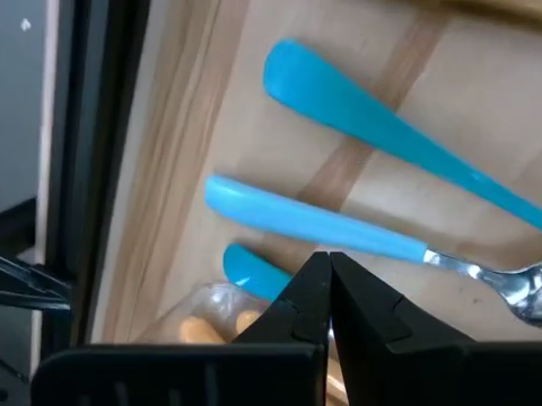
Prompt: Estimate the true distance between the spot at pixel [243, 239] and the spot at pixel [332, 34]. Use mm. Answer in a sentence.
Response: A string stretched from the spot at pixel [243, 239] to the spot at pixel [332, 34] would measure 87mm.

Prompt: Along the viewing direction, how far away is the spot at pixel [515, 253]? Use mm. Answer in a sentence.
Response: From the lens, the spot at pixel [515, 253] is about 118mm away.

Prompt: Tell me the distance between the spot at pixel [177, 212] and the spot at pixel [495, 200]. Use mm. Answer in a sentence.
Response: As the crow flies, the spot at pixel [177, 212] to the spot at pixel [495, 200] is 124mm.

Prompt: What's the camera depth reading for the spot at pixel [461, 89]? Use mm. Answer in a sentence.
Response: From the viewpoint of this photo, the spot at pixel [461, 89] is 105mm away.

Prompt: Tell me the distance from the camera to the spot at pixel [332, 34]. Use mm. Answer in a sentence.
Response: The spot at pixel [332, 34] is at a depth of 112mm.

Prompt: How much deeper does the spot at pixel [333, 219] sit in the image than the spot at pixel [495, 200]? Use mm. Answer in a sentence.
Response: How much farther the spot at pixel [333, 219] is than the spot at pixel [495, 200] from the camera: 24mm.

